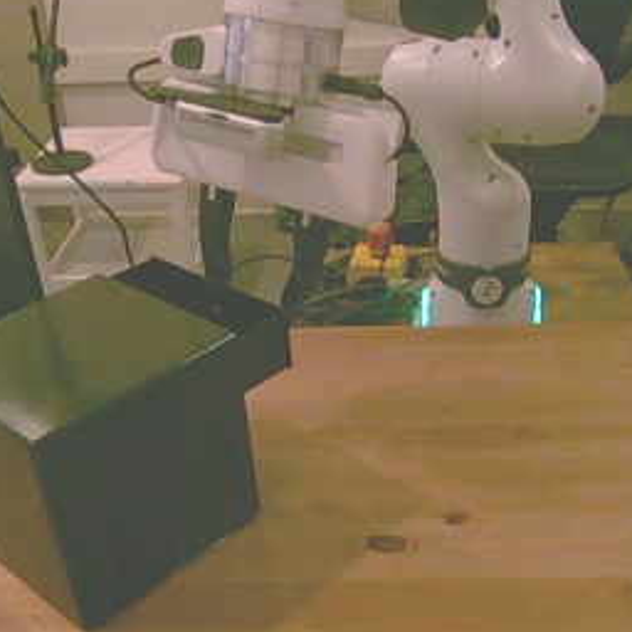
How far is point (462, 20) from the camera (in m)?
0.691
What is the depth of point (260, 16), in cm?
63.3
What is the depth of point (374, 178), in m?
0.655
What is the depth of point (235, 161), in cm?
70.7
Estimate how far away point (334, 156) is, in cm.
66.8
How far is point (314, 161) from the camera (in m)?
0.674
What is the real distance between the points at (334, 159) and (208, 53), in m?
0.115
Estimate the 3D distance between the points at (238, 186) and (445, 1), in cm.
19.6
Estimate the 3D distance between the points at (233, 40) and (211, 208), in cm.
13.4
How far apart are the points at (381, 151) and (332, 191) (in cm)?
4.6
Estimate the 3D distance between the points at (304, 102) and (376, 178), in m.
0.075
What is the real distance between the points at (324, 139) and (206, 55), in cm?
10.2
